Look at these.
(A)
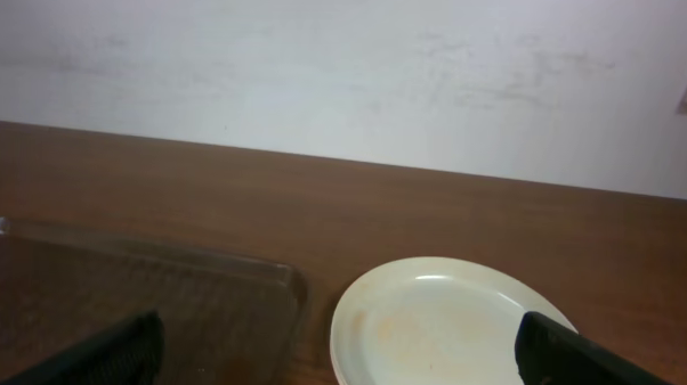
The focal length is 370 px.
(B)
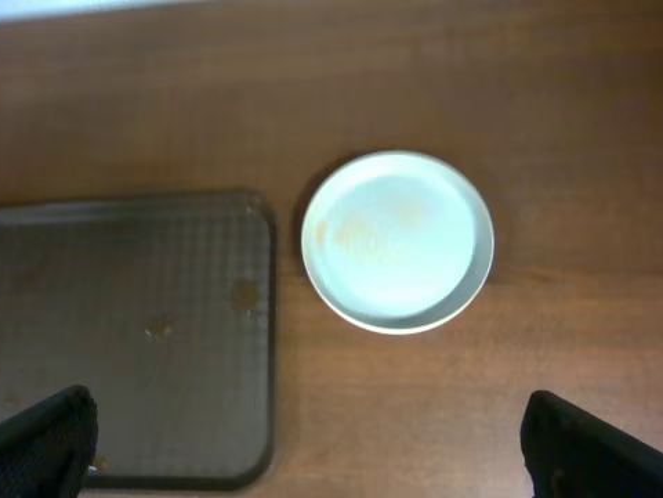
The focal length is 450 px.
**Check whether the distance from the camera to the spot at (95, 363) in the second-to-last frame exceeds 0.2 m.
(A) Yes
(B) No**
(B) No

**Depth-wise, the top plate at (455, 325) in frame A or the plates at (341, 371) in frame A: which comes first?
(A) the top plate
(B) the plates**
(B) the plates

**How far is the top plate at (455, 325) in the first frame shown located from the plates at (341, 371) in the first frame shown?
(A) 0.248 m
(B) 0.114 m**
(B) 0.114 m

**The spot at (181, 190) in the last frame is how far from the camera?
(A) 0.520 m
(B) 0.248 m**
(A) 0.520 m

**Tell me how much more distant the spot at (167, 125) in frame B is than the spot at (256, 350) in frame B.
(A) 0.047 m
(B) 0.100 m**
(B) 0.100 m

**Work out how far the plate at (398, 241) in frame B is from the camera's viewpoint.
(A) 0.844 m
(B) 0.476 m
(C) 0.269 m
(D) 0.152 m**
(B) 0.476 m

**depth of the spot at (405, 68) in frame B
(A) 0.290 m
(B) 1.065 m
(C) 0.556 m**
(C) 0.556 m

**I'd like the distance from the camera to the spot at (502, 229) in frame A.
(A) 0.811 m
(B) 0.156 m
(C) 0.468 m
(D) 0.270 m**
(C) 0.468 m

